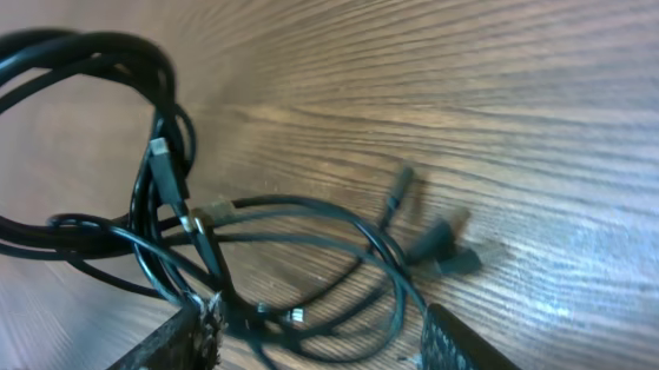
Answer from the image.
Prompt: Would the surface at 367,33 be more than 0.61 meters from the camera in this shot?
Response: No

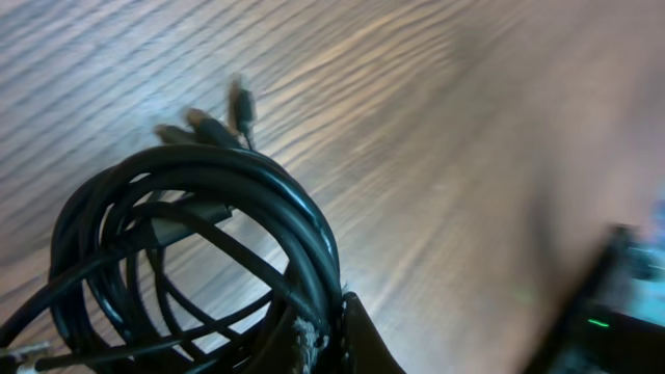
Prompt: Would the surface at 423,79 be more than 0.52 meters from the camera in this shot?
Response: No

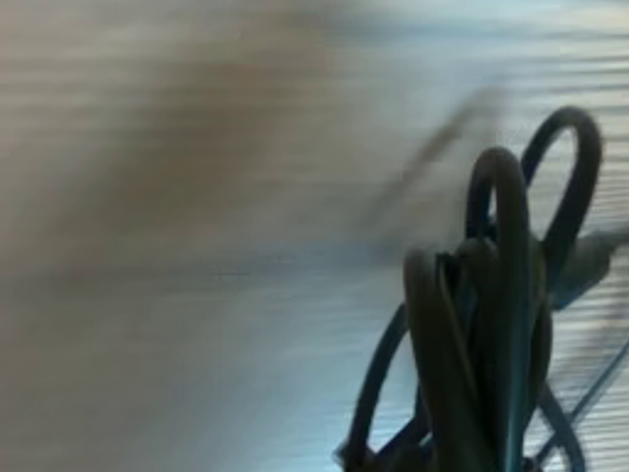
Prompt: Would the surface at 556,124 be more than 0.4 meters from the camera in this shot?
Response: No

